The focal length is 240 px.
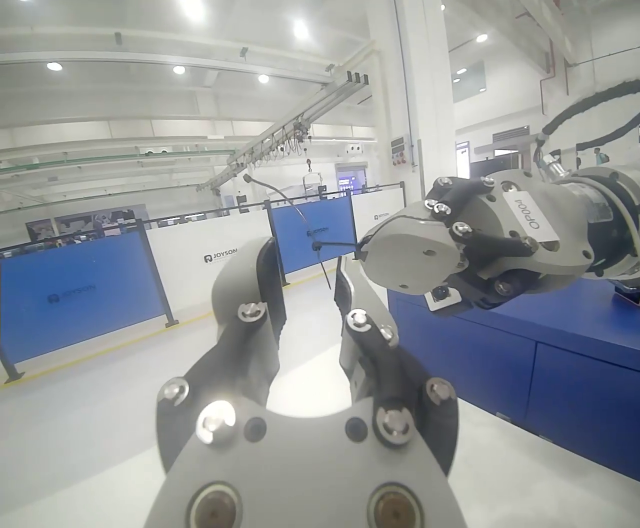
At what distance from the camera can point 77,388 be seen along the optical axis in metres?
1.743

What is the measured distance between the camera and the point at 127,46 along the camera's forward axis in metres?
3.024

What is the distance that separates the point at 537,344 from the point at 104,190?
613.7 cm

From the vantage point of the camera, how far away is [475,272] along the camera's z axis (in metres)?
0.131

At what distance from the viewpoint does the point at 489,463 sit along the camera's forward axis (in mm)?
298

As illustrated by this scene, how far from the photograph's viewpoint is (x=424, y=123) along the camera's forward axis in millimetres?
3813

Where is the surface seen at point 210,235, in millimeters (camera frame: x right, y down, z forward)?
(-1202, -331, 2836)

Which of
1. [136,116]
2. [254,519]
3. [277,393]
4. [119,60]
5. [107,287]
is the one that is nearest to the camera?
[254,519]

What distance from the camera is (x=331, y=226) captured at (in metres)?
3.743

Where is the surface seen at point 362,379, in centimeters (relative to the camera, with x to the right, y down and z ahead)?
(1.7, 3.8, 7.8)

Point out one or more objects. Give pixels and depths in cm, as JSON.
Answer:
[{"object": "hall", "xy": [150, 125], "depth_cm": 435.0}]

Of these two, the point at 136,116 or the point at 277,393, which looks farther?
the point at 136,116

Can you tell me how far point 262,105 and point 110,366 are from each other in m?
5.355

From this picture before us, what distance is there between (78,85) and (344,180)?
16.052 ft

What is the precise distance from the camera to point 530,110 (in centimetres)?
456.3

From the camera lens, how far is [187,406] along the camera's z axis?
0.214 ft

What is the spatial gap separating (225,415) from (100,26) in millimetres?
4960

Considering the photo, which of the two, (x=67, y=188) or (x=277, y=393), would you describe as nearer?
(x=277, y=393)
